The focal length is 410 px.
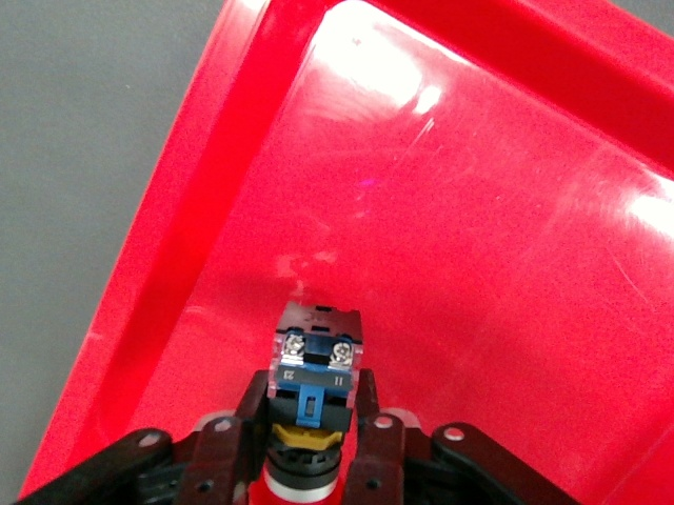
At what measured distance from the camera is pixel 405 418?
15.4 cm

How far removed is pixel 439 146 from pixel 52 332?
8.14 inches

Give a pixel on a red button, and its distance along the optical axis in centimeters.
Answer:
[316,368], 13.1 centimeters

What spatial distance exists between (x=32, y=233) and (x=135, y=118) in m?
0.08

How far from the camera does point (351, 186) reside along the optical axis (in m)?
0.17

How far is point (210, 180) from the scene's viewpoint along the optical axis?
0.524 ft

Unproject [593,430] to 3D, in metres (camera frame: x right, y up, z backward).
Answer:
(0.117, -0.080, -0.186)

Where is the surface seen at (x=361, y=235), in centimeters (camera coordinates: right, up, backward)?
(0.9, 0.9, -17.5)

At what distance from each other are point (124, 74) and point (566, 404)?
0.24 meters

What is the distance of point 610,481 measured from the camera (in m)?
0.19

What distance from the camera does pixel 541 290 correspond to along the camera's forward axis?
0.17m

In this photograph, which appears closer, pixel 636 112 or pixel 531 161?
pixel 636 112

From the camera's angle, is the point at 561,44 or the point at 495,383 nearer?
the point at 561,44

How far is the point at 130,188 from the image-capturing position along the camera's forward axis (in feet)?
0.60

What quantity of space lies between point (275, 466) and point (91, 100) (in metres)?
0.17

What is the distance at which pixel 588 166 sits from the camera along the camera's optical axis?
161 millimetres

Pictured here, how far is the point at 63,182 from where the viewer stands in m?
0.18

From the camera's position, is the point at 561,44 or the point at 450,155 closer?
the point at 561,44
